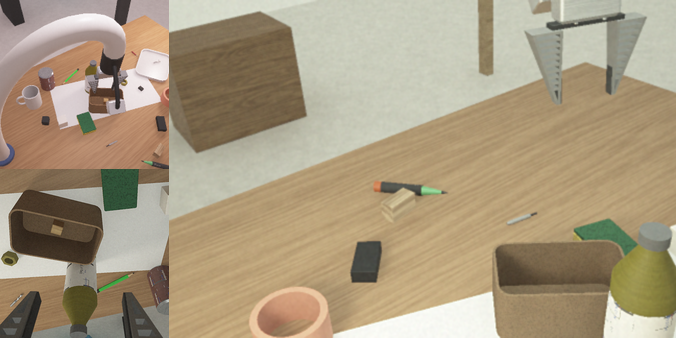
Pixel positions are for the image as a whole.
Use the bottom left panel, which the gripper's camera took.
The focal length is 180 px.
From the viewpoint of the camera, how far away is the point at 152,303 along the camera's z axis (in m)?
0.595

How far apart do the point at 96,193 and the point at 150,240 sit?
0.175 metres

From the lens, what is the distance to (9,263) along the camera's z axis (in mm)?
453

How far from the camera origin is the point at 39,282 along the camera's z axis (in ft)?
1.727

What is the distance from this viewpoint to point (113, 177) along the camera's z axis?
0.961 ft

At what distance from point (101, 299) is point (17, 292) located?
0.266 metres

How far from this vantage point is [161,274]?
440mm

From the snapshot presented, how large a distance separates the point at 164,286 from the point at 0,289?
469 millimetres

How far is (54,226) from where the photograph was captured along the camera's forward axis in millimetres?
362

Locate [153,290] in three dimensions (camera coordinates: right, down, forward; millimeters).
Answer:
(175, 94, 438)

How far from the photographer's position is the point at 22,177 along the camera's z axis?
1.063ft

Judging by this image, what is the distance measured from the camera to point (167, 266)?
45.7 centimetres

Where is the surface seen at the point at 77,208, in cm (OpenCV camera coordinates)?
(-1.2, -8.3, 32.8)

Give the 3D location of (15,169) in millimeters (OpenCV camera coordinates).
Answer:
(-120, -147, 315)

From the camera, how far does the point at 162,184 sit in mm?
322

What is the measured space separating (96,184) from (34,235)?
173mm

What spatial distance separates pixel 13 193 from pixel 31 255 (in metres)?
0.121
